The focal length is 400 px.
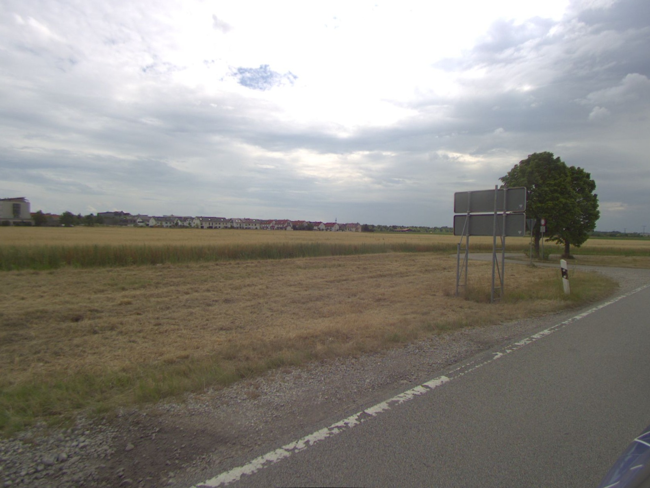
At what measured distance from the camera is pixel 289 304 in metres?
9.44

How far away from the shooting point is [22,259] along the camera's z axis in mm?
14985

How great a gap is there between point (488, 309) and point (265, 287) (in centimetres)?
591

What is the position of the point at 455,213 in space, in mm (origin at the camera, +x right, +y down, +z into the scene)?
(3822, -863, 11856)

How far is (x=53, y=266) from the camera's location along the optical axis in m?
15.5

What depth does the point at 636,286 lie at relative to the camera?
1339 cm

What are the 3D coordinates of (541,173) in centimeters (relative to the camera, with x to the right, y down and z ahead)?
(1706, -533, 3182)

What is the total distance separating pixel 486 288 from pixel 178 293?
8401mm

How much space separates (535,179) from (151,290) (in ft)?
97.5

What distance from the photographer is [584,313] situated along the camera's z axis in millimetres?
8186

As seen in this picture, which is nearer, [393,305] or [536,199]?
[393,305]

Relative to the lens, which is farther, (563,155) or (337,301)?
(563,155)

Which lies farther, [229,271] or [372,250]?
[372,250]

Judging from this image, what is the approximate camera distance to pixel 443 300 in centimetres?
987

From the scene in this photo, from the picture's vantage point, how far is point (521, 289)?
12136mm

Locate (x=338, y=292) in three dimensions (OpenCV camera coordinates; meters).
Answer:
(0.37, 1.33, 11.54)

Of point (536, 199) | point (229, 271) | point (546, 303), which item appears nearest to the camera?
point (546, 303)

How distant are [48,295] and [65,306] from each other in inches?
58.1

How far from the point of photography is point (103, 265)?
16.7m

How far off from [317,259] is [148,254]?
29.0ft

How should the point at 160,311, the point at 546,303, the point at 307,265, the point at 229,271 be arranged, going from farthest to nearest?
the point at 307,265 > the point at 229,271 > the point at 546,303 > the point at 160,311

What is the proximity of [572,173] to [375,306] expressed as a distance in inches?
1207

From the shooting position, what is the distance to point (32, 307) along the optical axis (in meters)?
7.97
